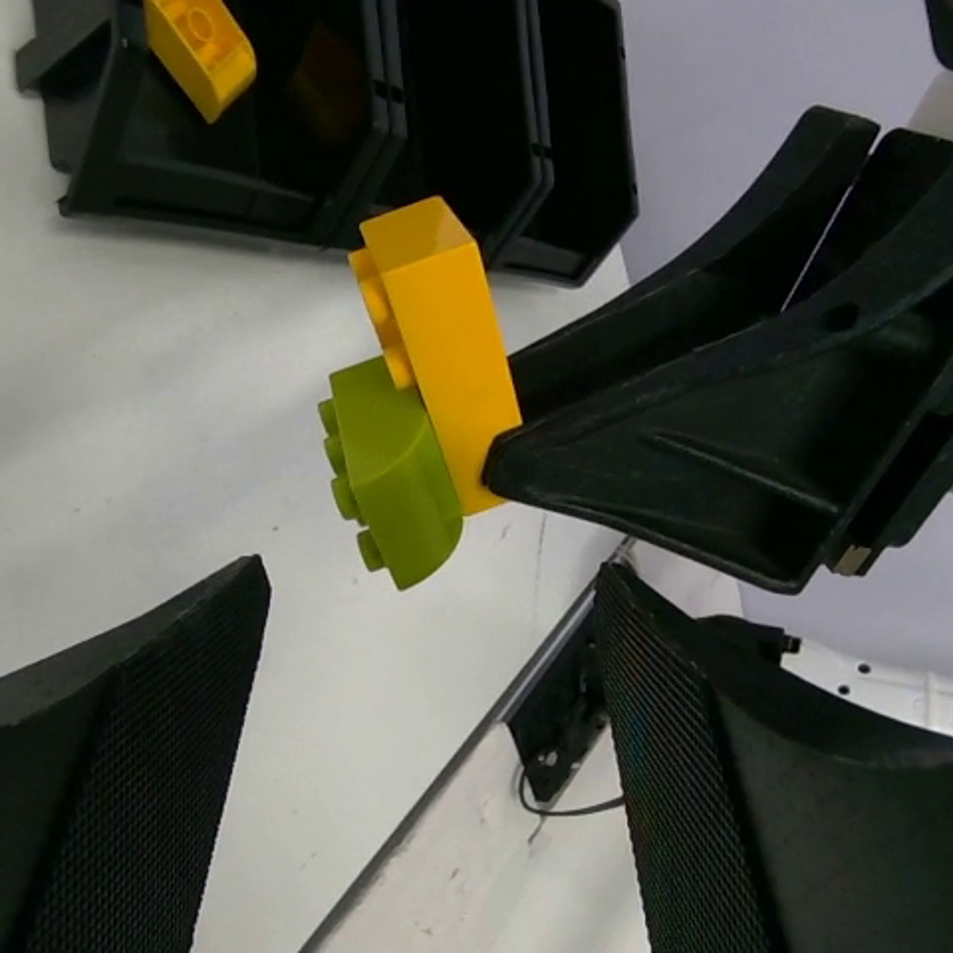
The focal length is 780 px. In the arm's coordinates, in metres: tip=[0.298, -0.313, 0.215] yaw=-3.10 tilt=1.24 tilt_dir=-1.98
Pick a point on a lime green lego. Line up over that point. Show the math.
Lime green lego: pixel (392, 485)
Going straight down, the gripper lands at: (3, 575)
Gap right in the picture ≈ -0.003 m
Gap up in the picture ≈ 0.017 m
Picture right, in the arm's axes = (cos(yaw), sin(yaw)) = (cos(-3.10), sin(-3.10)) = (-0.999, -0.042)
Picture up, in the arm's axes = (-sin(yaw), cos(yaw)) = (0.042, -0.999)
Move = gap right × picture right + gap up × picture up = -0.003 × (-0.999, -0.042) + 0.017 × (0.042, -0.999) = (0.004, -0.017) m
Target = tip + move = (0.298, -0.313) + (0.004, -0.017) = (0.302, -0.330) m
Length of the move = √(0.004² + (-0.017)²) = 0.017 m
Lined up before moving (within 0.02 m)? 0.017 < 0.02, so yes
